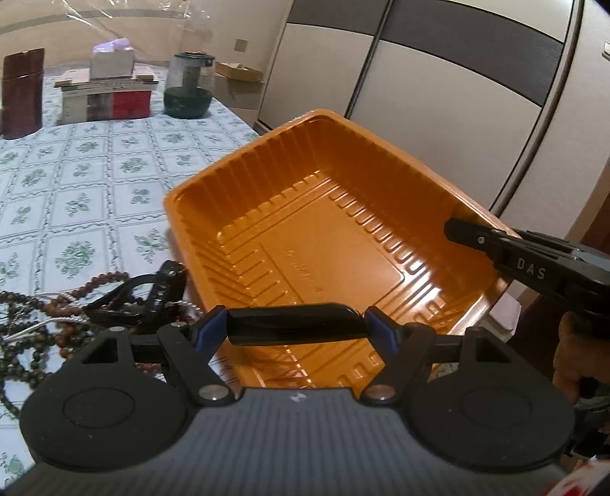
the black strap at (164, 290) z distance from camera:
18.6 centimetres.
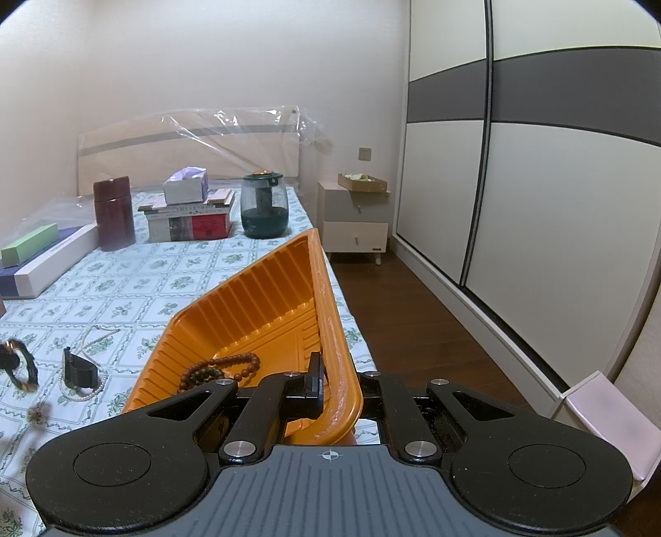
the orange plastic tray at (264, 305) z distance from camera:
35.0 centimetres.
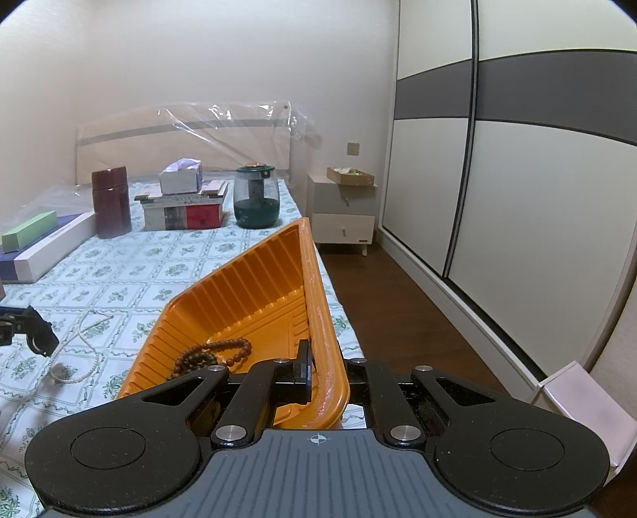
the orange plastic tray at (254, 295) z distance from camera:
34.9 centimetres.
